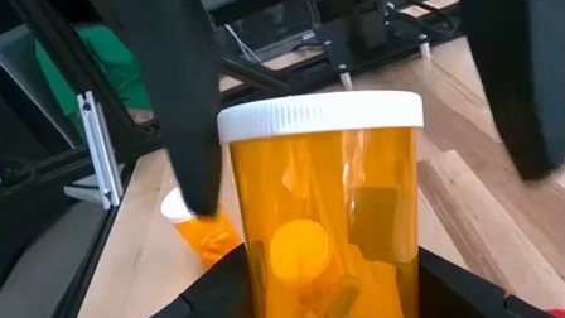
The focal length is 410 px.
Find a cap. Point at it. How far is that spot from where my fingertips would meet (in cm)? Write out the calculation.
Where the fingertips would meet: pixel (338, 257), depth ≈ 10.9 cm
Cap: pixel (319, 115), depth ≈ 7.3 cm
Ahead = object depth - fingertip depth = 7.3 - 10.9 = -3.6 cm
Right of the fingertips ≈ -0.7 cm
Down from the fingertips ≈ -3.1 cm
Distance = sqrt(ahead^2 + right^2 + down^2) = sqrt((-3.6)^2 + (-0.7)^2 + (-3.1)^2) = 4.8 cm
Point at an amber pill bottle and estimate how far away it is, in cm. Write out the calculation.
Location: (323, 276)
Edge pixels: (251, 275), (418, 270)
Span in the image = sqrt((418 - 251)^2 + (275 - 270)^2) = 167 px
True span ≈ 3.5 cm
Depth = focal length * true span / span in the image = 410 * 3.5 / 167 = 8.6 cm
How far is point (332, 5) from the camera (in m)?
0.509
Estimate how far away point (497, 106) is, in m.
0.092
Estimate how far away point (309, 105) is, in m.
0.073
